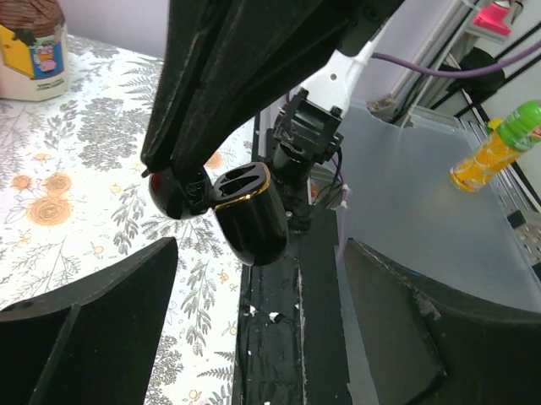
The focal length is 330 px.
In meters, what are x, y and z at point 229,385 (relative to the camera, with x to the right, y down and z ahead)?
(-0.035, 0.181, 0.332)

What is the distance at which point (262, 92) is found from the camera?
120mm

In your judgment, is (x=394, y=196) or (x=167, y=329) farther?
(x=394, y=196)

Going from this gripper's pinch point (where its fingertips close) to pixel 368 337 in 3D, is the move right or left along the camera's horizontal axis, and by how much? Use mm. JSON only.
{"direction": "right", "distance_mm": 39}

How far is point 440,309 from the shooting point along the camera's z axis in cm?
7.3

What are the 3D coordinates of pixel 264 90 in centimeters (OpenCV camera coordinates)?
(0.0, -4.2, 12.0)

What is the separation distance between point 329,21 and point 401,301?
0.087m

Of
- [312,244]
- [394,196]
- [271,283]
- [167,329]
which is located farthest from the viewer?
[394,196]

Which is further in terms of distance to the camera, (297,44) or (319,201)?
(319,201)

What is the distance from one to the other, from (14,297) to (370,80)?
704 mm

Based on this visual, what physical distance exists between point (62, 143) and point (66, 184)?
2.83 inches

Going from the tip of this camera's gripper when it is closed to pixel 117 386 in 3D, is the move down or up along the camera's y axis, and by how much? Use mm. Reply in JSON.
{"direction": "down", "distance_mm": 33}

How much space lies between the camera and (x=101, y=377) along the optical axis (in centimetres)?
8.2

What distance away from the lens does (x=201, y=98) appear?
0.301ft

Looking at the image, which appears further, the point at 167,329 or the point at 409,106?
the point at 409,106

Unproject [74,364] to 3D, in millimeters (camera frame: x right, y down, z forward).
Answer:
(-41, 34, 70)

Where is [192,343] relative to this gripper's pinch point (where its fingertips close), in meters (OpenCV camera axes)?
(-0.074, 0.127, 0.196)

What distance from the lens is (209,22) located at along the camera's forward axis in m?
0.082

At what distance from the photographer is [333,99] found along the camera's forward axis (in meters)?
0.393

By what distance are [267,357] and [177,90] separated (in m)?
0.336

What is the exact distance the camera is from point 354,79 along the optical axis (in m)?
0.386

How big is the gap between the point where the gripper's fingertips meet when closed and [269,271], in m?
0.283

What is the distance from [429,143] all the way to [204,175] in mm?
726

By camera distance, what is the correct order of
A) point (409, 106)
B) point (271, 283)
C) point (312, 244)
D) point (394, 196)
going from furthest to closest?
point (409, 106)
point (394, 196)
point (312, 244)
point (271, 283)

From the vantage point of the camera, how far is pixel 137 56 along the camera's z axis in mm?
608

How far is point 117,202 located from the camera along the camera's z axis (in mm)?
418
